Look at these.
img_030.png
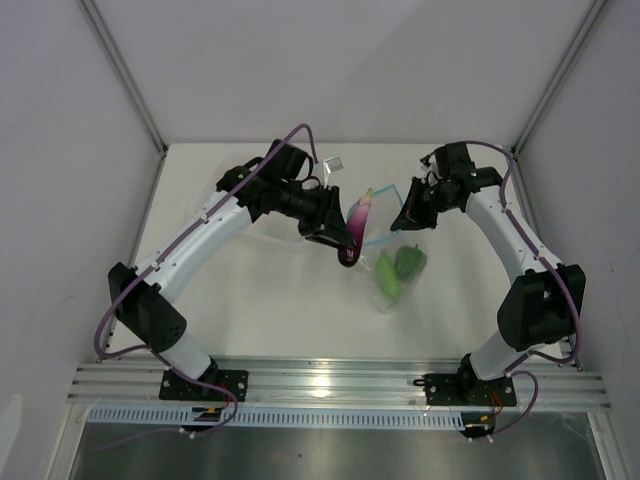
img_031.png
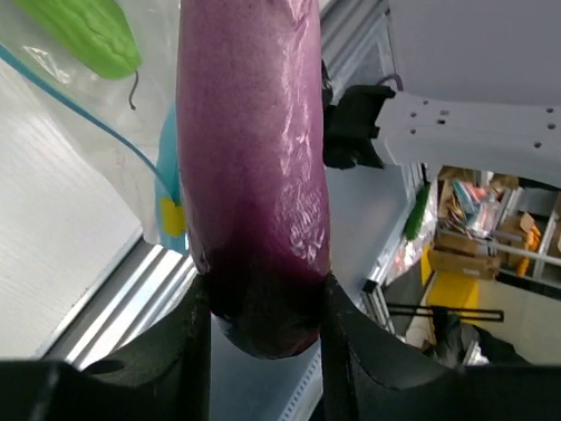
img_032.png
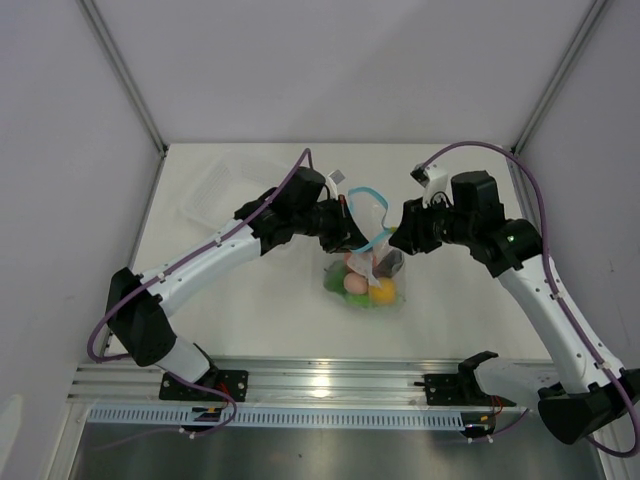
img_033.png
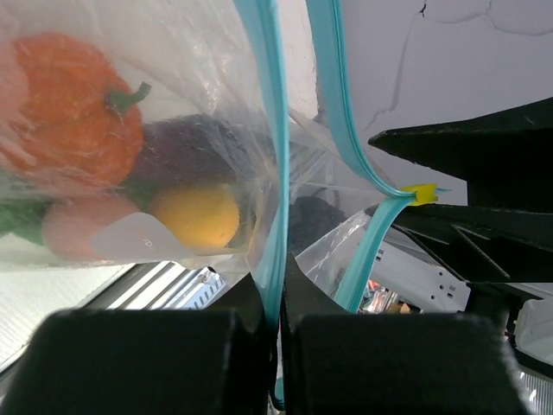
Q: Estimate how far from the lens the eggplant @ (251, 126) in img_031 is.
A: 4.4 inches, roughly.
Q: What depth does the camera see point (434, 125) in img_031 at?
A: It's roughly 16.3 inches from the lens.
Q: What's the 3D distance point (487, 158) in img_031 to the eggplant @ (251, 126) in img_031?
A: approx 13.3 inches
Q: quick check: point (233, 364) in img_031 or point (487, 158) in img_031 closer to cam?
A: Looks like point (487, 158) in img_031.
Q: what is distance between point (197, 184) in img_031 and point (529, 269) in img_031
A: That's roughly 184.4 inches.
